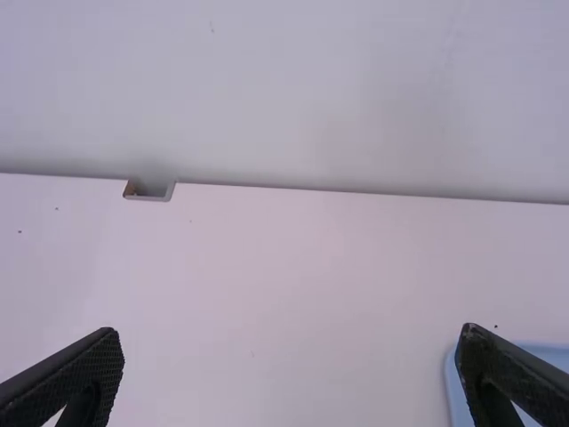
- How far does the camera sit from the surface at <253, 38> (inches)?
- I'd estimate 12.5 inches.
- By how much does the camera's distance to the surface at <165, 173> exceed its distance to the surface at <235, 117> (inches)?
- My estimate is 3.5 inches.
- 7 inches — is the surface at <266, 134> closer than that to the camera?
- Nope
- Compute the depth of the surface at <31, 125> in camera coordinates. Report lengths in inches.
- Somewhere near 17.1 inches.
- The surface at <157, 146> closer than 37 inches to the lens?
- Yep
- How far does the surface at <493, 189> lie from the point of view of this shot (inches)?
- Its depth is about 17.8 inches.
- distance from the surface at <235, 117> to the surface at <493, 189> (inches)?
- It's about 13.5 inches.
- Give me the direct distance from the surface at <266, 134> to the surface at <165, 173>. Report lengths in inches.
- That's roughly 6.6 inches.
